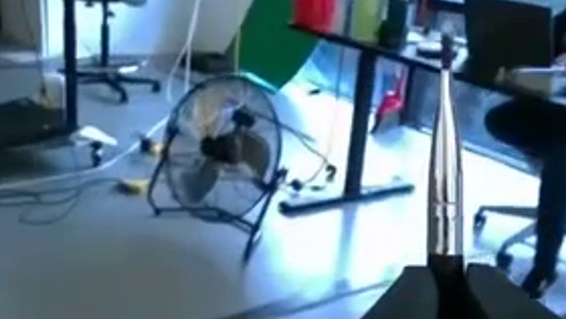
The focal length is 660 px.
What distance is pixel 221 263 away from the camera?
233.9cm

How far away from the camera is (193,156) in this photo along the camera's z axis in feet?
8.382

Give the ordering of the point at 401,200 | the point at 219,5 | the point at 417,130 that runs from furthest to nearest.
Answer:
the point at 219,5
the point at 417,130
the point at 401,200

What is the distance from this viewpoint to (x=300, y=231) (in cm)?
261.5

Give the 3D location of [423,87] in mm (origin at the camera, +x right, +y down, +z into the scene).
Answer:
(822, -418, 3763)

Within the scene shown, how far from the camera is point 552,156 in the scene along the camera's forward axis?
2054 mm

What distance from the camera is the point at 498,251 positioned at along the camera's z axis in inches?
100.78

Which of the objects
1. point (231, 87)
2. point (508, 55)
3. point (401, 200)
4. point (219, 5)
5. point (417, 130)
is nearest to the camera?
point (508, 55)

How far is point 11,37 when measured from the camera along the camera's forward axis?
445.2 centimetres

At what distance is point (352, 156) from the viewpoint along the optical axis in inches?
115.22

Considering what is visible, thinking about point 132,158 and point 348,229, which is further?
point 132,158

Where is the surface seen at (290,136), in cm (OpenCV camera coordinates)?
(4.8, -11.8, 344.6)

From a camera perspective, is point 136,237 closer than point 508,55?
No

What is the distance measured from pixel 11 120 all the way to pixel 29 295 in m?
1.226

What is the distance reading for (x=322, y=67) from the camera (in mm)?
3931

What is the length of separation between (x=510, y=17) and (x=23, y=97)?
94.26 inches

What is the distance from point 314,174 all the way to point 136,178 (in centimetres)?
78.4

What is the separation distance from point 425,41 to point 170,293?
1256mm

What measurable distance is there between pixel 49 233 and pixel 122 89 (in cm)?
174.2

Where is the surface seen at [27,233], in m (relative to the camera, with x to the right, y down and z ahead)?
(-0.878, 0.262, 2.450)

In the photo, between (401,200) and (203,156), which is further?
(401,200)

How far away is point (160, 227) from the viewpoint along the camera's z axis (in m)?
2.577

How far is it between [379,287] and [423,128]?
70.25 inches
